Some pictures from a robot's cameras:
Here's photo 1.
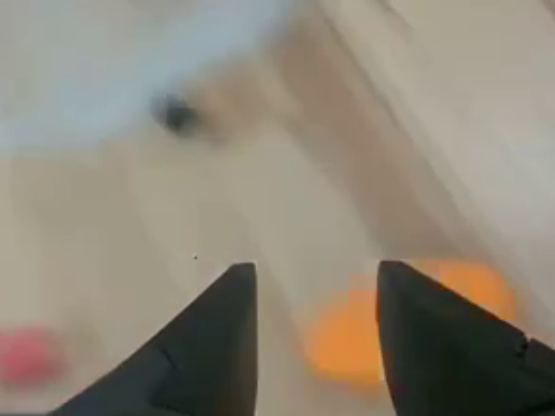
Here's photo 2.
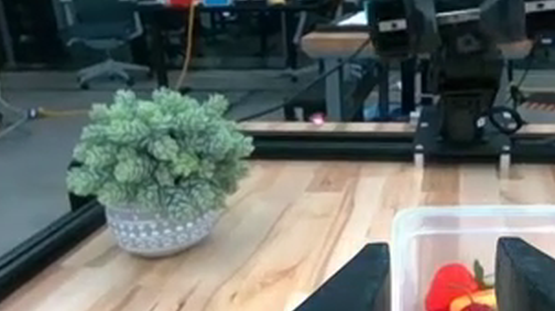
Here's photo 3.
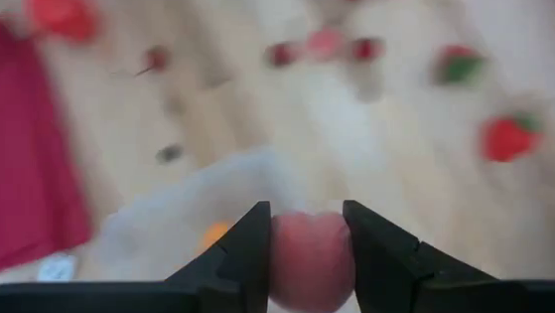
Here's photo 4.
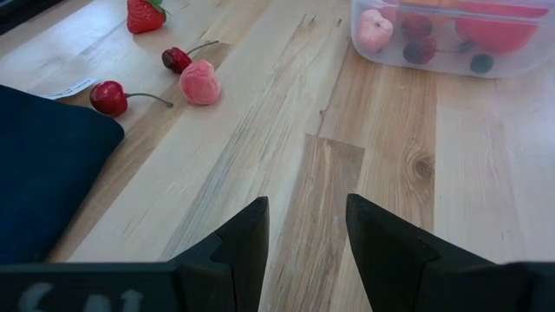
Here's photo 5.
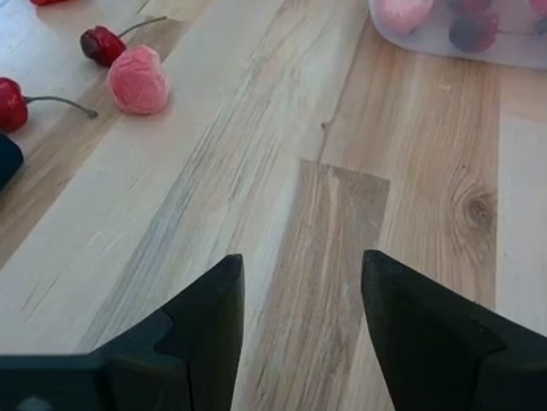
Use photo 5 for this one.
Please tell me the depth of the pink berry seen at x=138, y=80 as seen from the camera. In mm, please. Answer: 193
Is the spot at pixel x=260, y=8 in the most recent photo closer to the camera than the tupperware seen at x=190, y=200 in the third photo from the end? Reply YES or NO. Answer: YES
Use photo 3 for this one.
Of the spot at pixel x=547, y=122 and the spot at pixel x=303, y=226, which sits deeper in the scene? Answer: spot at pixel x=547, y=122
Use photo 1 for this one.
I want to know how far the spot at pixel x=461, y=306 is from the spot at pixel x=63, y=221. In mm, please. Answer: 251
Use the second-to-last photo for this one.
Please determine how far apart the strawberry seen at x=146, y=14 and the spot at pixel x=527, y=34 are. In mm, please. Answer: 309
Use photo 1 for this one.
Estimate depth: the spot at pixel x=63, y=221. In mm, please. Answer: 300
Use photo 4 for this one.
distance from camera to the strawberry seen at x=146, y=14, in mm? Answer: 258
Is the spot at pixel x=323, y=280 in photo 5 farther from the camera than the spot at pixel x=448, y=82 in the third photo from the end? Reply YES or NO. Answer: NO
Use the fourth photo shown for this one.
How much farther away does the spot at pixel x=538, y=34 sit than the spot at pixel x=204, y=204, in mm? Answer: 37
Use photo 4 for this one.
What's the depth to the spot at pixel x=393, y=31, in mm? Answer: 216
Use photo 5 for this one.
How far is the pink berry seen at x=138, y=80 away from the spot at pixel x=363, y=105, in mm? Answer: 109
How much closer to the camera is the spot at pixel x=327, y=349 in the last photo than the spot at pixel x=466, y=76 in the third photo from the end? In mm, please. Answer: 154
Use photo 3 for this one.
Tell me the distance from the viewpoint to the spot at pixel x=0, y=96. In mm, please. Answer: 332
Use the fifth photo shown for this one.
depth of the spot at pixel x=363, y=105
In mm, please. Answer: 214
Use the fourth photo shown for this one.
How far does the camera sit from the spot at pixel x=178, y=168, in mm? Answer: 175
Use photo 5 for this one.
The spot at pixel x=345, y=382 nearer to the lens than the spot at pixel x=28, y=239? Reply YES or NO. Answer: YES
